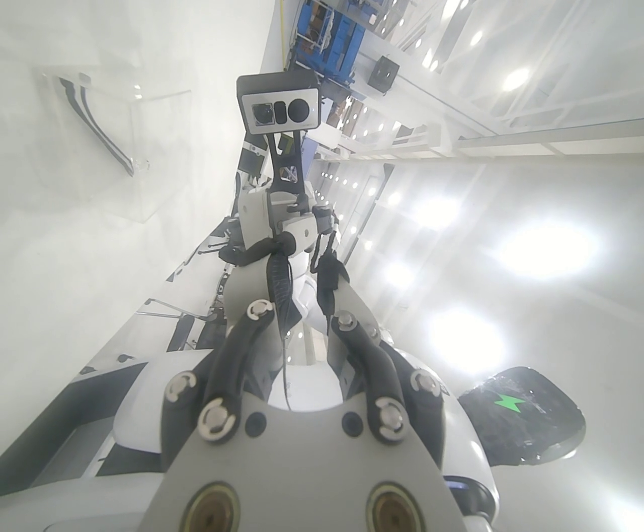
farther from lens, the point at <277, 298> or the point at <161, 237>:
The point at <161, 237>
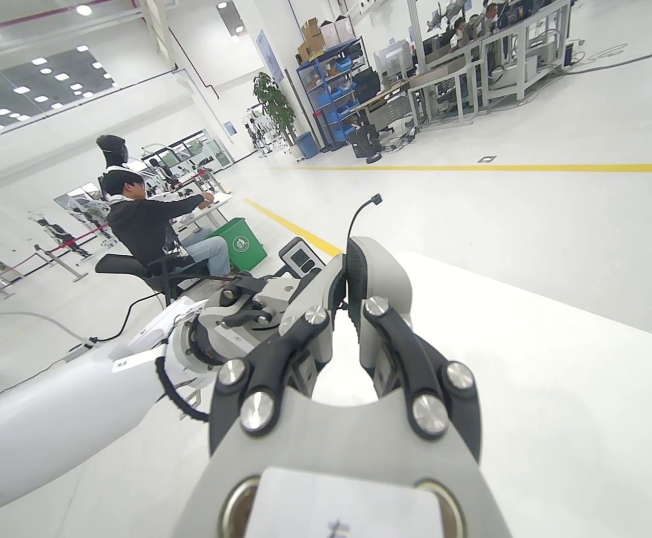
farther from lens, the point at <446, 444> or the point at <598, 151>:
The point at <598, 151>
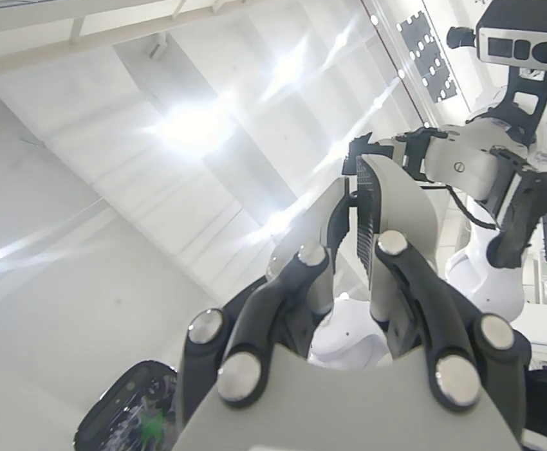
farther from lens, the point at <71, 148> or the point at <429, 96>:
The point at <429, 96>
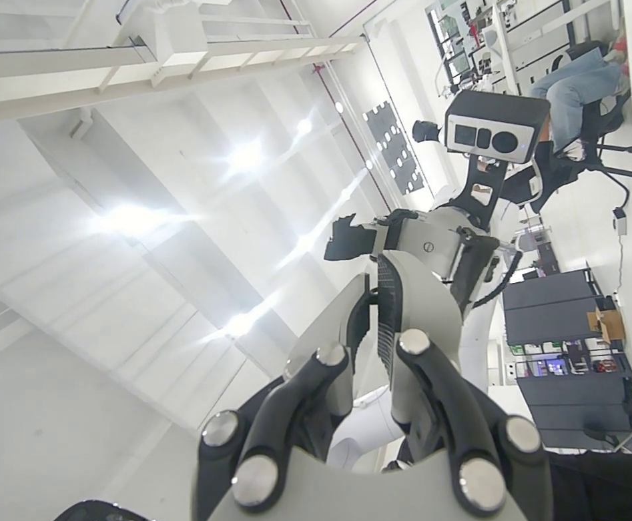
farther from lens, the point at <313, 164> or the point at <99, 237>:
The point at <313, 164>
